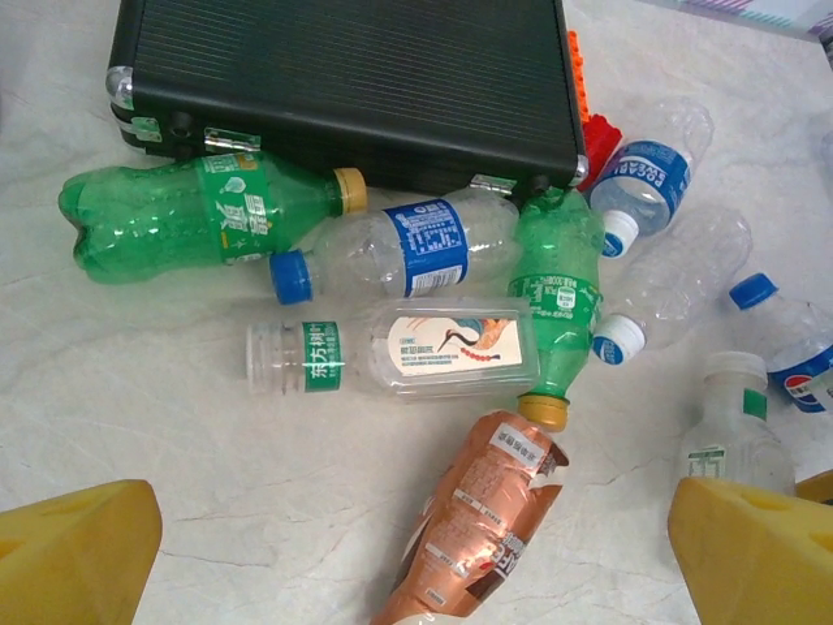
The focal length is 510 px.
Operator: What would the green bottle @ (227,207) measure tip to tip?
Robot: Around 6.0 inches
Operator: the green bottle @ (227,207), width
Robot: Around 2.2 inches
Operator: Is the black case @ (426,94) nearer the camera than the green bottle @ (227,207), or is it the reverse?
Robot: The green bottle
